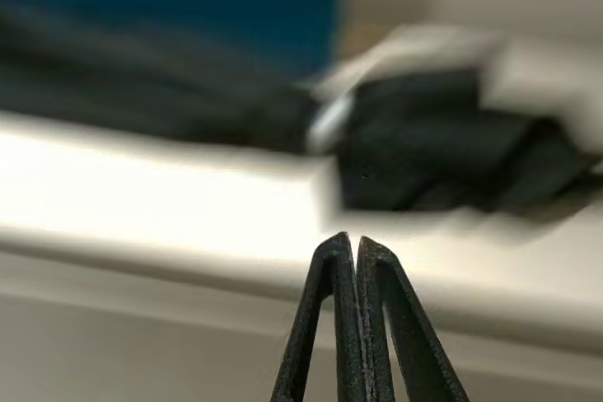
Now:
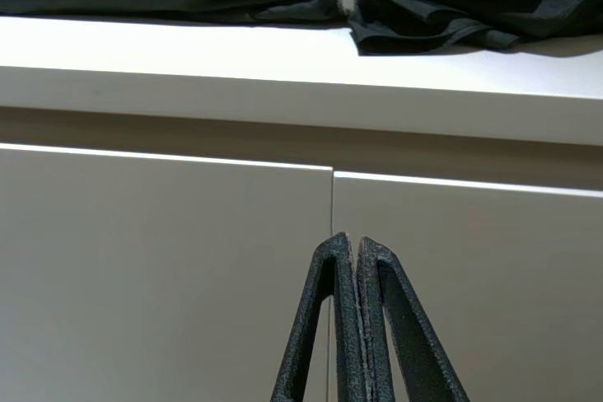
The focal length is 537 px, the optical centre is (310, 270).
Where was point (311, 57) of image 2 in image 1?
[291, 217]
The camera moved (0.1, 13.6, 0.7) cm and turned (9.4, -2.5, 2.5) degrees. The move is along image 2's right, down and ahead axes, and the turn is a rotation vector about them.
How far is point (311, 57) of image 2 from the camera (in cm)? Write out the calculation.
Same point in image 1: (291, 217)
Lens distortion: small
Corrected for the turn = (291, 217) rotated by (-9.4, 2.5, -2.5) degrees = (314, 306)
Shift in y = 306 − 57 = 249 px
Pixels from centre = 306 − 270 = 36 px
Depth = (focal length × move down − pixels from centre × move ahead) / shift = (537 × 13.6 − 36 × 0.7) / 249 = (7303.2 − 25.2) / 249 = 7278 / 249 = 29.2 cm
